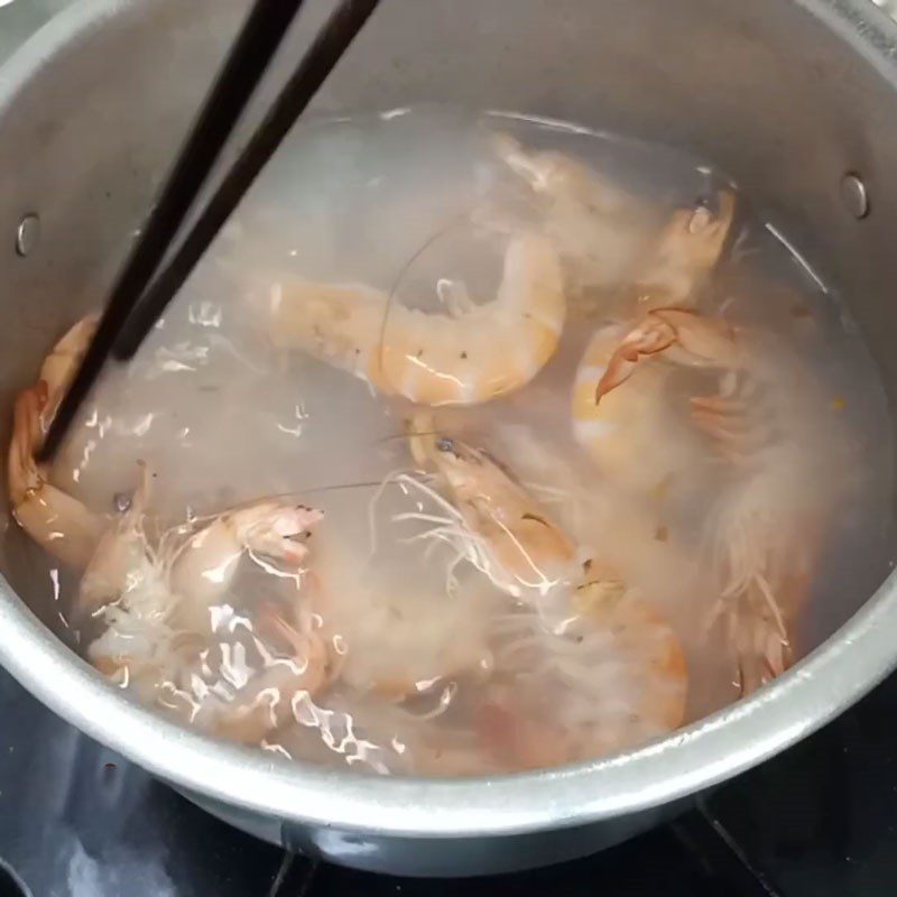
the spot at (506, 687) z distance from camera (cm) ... 37.0
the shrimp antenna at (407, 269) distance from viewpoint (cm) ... 43.0
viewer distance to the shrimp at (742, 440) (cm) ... 40.6
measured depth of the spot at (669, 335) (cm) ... 40.7
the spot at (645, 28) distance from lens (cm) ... 42.0
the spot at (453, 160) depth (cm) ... 45.2
